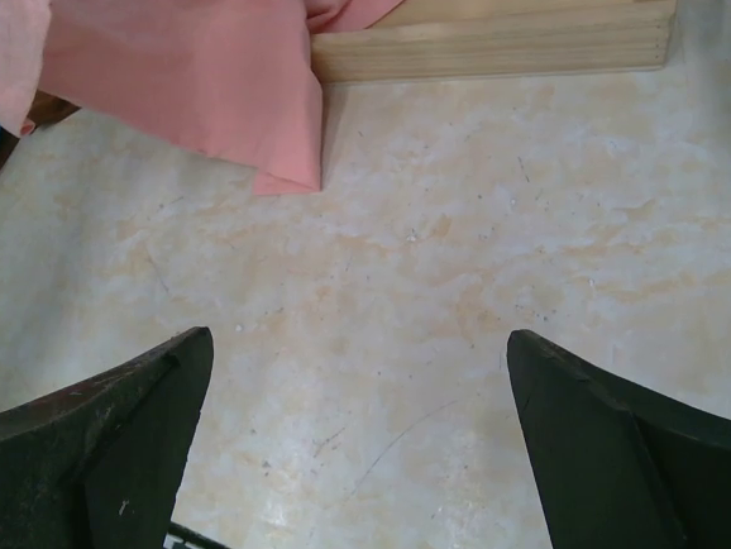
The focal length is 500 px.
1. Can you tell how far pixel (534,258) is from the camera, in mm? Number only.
360
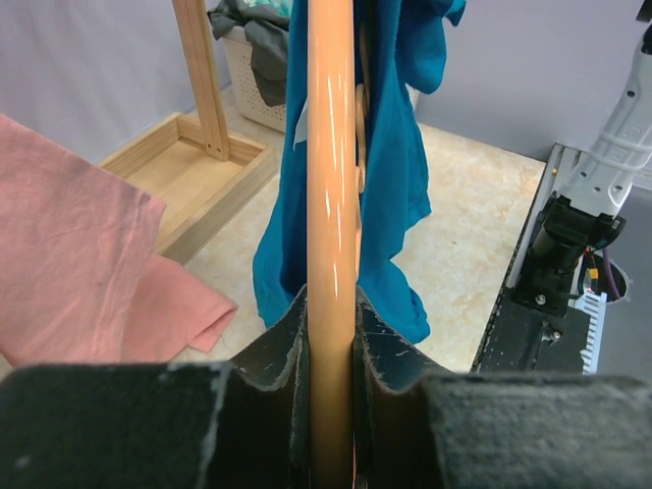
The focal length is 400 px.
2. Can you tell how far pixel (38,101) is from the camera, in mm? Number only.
631
